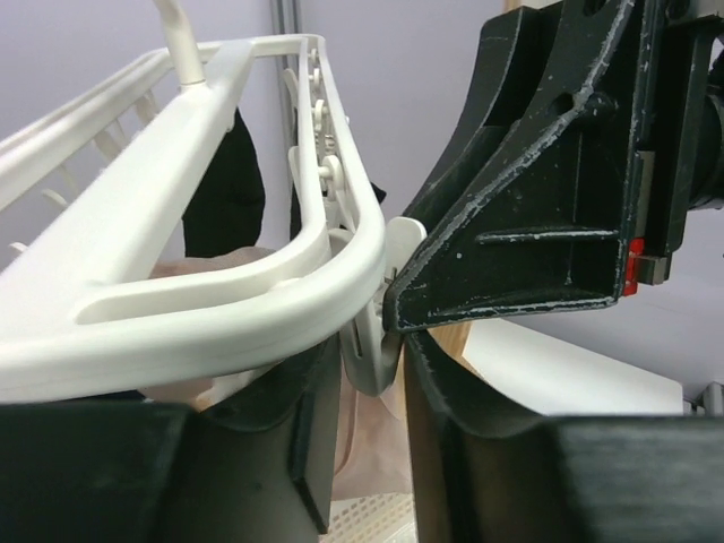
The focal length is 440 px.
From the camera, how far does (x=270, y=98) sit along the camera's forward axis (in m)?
0.696

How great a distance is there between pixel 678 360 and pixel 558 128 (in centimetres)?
68.7

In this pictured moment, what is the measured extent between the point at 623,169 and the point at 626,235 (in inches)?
0.83

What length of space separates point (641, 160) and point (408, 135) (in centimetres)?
56.0

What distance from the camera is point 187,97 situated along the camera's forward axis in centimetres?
20.3

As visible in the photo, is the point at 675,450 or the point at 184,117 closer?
the point at 675,450

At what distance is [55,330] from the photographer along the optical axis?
0.300 ft

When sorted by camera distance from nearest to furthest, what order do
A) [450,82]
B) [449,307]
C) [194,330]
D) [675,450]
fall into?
[675,450] < [194,330] < [449,307] < [450,82]

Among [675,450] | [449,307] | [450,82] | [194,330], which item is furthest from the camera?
[450,82]

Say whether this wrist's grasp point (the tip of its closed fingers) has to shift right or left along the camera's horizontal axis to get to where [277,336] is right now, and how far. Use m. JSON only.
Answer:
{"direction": "left", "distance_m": 0.019}

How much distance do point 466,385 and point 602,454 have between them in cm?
5.7

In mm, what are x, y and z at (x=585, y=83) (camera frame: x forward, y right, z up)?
(127, 63, 55)

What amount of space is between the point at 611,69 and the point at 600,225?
4.7 cm

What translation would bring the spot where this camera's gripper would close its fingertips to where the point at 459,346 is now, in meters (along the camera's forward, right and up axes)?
(0.434, 0.120, -0.079)

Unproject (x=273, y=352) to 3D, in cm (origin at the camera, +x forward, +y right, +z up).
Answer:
(9.2, -2.0, -1.7)

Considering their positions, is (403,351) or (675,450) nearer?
(675,450)

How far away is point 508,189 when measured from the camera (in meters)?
0.132

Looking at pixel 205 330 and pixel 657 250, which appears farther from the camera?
pixel 657 250

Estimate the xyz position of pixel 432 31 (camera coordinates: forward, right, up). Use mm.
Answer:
(567, 84, 312)

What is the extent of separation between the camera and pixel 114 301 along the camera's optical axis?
100 mm

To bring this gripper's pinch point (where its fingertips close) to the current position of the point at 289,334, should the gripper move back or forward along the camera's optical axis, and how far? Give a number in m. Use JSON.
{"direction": "back", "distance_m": 0.059}

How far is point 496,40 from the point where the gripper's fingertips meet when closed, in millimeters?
117

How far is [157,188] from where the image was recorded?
5.54 inches

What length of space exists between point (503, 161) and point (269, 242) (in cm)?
74.1

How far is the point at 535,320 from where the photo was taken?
0.732m

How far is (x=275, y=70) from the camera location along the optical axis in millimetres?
683

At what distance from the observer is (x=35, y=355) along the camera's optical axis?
3.34 inches
